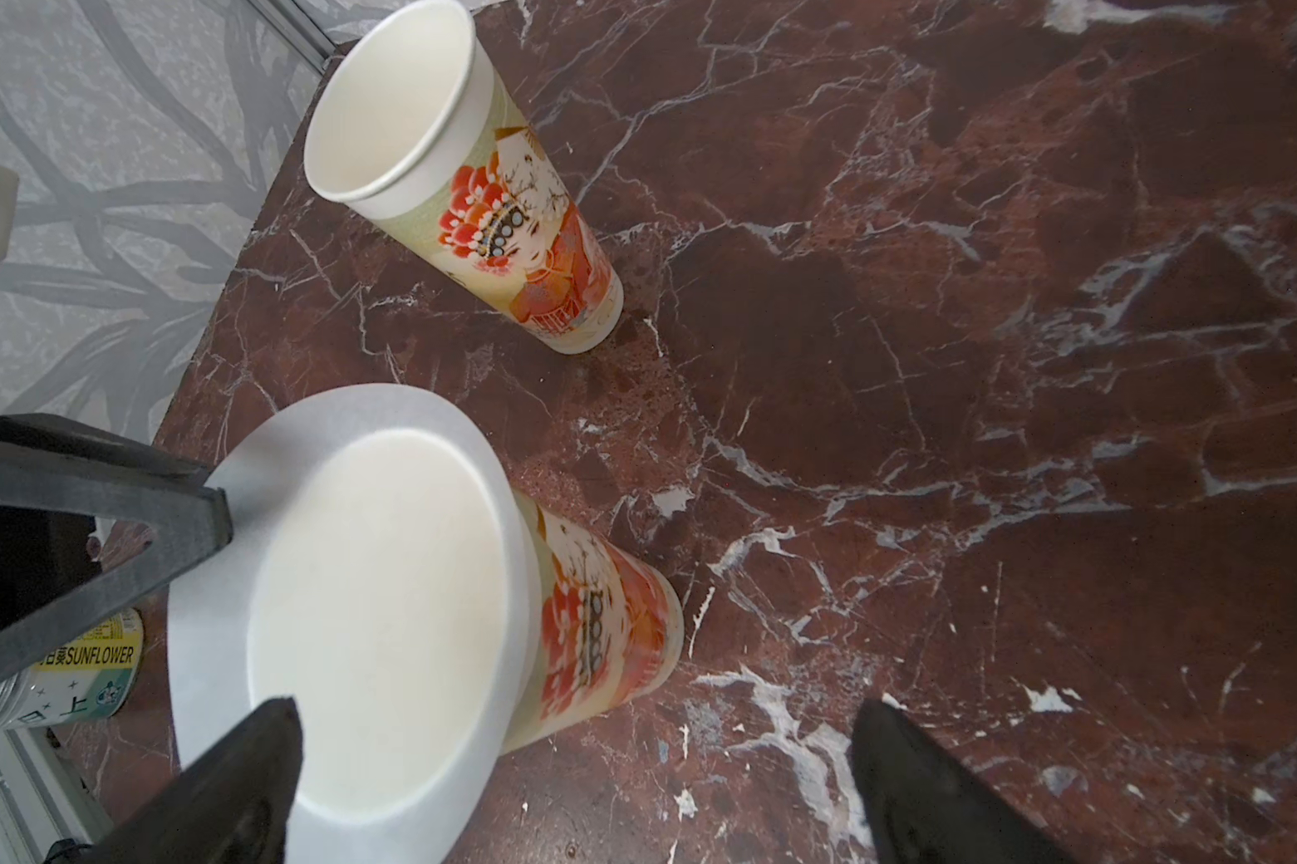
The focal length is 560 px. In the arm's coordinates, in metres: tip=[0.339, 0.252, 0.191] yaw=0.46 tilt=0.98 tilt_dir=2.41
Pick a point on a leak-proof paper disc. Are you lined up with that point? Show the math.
Leak-proof paper disc: at (378, 619)
Spot straight below the gripper: (779, 691)
Error right in the image ~ -0.062 m
Error up in the image ~ 0.019 m
Image right, in the arm's axes = (cos(yaw), sin(yaw)) = (cos(0.46), sin(0.46)) = (0.896, 0.444)
Image up, in the arm's axes = (-sin(yaw), cos(yaw)) = (-0.444, 0.896)
Move = error right * image right + error up * image up = -0.062 * (0.896, 0.444) + 0.019 * (-0.444, 0.896) = (-0.064, -0.011) m
New position = tip + move = (0.339, 0.252) + (-0.064, -0.011) = (0.275, 0.241) m
Length of the move = sqrt((-0.064)**2 + (-0.011)**2) = 0.065 m
Lined up (within 0.02 m)? 0.065 >= 0.02, so no
